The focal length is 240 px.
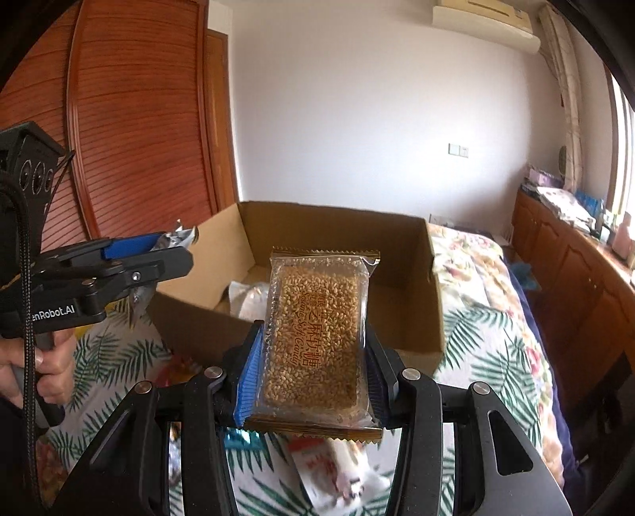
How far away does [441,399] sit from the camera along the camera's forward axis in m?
0.060

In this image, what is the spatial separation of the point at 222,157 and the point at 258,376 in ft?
7.199

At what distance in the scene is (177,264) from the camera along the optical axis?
132 mm

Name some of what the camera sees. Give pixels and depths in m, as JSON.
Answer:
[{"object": "cardboard box", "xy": [405, 278], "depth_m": 0.353}, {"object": "white packet", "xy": [250, 297], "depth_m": 0.332}, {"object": "red-and-white packet", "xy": [337, 468], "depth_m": 0.143}]

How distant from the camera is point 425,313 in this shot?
20.2 cm

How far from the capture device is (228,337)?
0.182 metres

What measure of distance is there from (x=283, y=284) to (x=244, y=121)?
225.8cm

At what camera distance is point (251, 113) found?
182.3 centimetres

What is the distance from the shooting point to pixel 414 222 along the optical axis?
1.014 feet

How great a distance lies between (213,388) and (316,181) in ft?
6.768

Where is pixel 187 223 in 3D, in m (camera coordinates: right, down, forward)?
(-0.597, -0.192, 1.064)

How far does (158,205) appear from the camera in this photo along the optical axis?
0.869 metres

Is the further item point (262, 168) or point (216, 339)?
point (262, 168)

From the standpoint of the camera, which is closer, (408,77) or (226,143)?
(408,77)

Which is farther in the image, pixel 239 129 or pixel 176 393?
pixel 239 129

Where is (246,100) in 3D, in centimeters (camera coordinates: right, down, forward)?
(-57.3, -144.0, 176.1)

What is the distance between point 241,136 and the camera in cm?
197.0

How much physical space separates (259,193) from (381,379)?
2324mm
